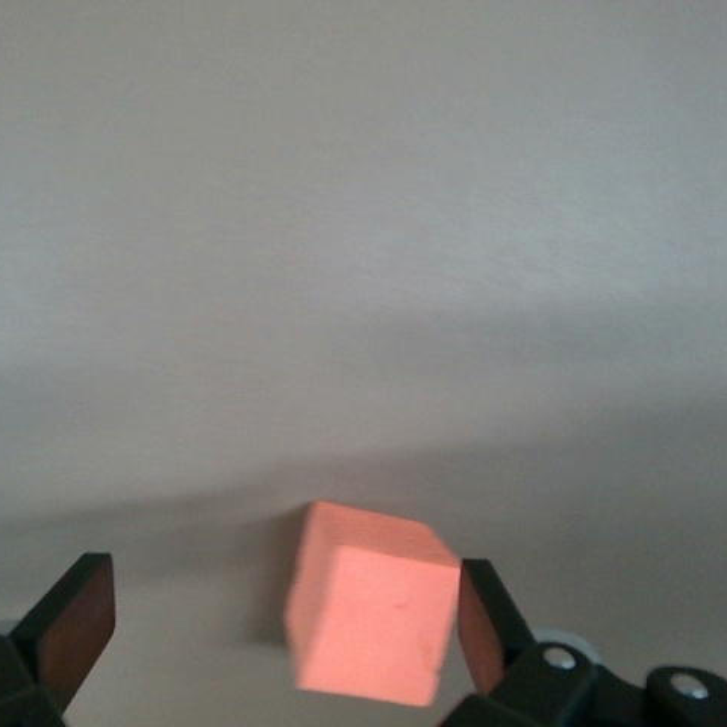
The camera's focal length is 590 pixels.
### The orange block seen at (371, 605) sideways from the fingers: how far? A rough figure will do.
Right by 3 centimeters

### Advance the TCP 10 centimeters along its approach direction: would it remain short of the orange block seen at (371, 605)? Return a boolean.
False

